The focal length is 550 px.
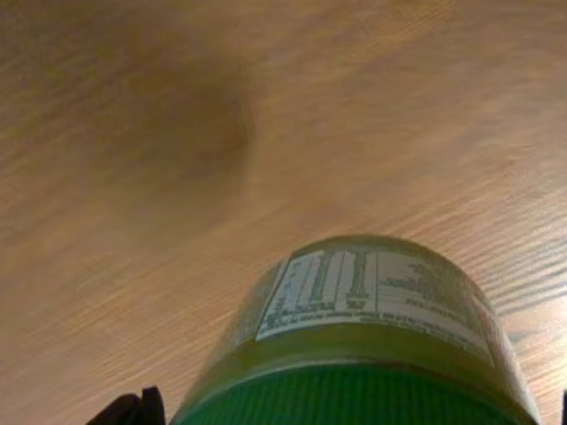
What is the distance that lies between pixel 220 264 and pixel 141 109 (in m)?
0.071

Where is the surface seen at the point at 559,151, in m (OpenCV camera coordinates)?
(0.111, -0.025, 0.211)

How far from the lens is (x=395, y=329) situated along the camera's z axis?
8.6cm

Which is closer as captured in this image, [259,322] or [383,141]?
[259,322]

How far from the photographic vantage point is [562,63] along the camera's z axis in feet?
0.667

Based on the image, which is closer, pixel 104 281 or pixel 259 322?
pixel 259 322

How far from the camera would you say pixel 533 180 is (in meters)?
0.215

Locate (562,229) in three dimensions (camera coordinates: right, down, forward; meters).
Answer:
(0.117, 0.007, 0.218)

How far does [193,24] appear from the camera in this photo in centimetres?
21.7

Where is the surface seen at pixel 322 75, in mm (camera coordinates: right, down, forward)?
(16, -53, 215)

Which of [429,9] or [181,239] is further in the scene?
[181,239]

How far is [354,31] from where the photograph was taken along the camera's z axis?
21.0cm

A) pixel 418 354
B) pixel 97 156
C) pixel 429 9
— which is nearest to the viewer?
pixel 418 354

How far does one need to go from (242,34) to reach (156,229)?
0.087 m

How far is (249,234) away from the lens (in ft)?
0.766

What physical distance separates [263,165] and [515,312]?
125mm

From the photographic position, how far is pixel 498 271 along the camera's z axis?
8.86 inches

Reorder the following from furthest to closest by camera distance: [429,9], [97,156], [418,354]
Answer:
[97,156] → [429,9] → [418,354]

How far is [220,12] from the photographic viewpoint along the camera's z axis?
0.214 m

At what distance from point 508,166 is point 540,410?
4.57 inches

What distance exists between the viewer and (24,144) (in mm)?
236

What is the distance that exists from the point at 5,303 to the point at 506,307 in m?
0.220

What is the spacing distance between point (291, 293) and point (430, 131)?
0.136m
